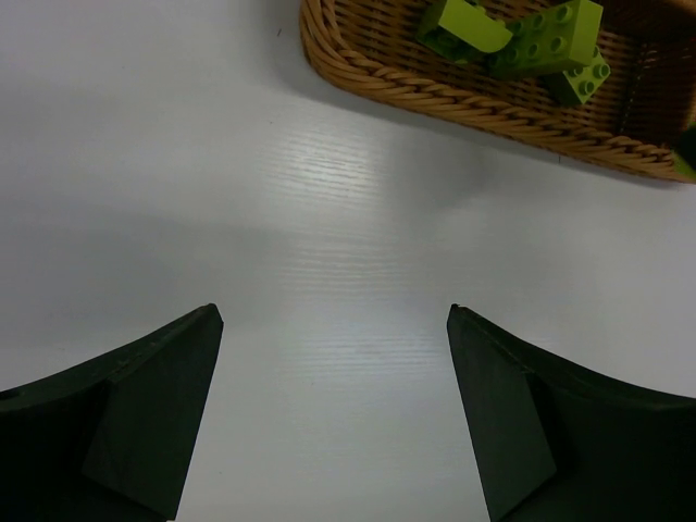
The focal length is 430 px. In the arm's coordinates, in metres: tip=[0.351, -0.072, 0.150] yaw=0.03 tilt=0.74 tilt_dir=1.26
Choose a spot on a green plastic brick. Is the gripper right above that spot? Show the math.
Green plastic brick: pixel (555, 40)
Going straight down, the gripper lands at: (276, 253)
Offset right in the picture ≈ 0.151 m
Offset up in the picture ≈ 0.125 m
Picture right, in the arm's axes = (cos(yaw), sin(yaw)) = (cos(0.03), sin(0.03)) = (1.000, 0.030)
Picture up, in the arm's axes = (-sin(yaw), cos(yaw)) = (-0.030, 1.000)
Move = offset right * picture right + offset up * picture up = 0.151 * (1.000, 0.030) + 0.125 * (-0.030, 1.000) = (0.147, 0.130) m
New position = tip + move = (0.351, -0.072) + (0.147, 0.130) = (0.498, 0.058) m
Length of the move = sqrt(0.147^2 + 0.130^2) = 0.196 m
Lined up (within 0.02 m)? 0.196 >= 0.02, so no
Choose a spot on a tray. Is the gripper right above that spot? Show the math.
Tray: pixel (650, 44)
Going straight down, the gripper lands at: (276, 253)
Offset right in the picture ≈ 0.283 m
Offset up in the picture ≈ 0.149 m
Picture right, in the arm's axes = (cos(yaw), sin(yaw)) = (cos(0.03), sin(0.03)) = (1.000, 0.030)
Picture up, in the arm's axes = (-sin(yaw), cos(yaw)) = (-0.030, 1.000)
Move = offset right * picture right + offset up * picture up = 0.283 * (1.000, 0.030) + 0.149 * (-0.030, 1.000) = (0.279, 0.157) m
New position = tip + move = (0.351, -0.072) + (0.279, 0.157) = (0.630, 0.085) m
Length of the move = sqrt(0.279^2 + 0.157^2) = 0.320 m
Lined up (within 0.02 m)? 0.320 >= 0.02, so no
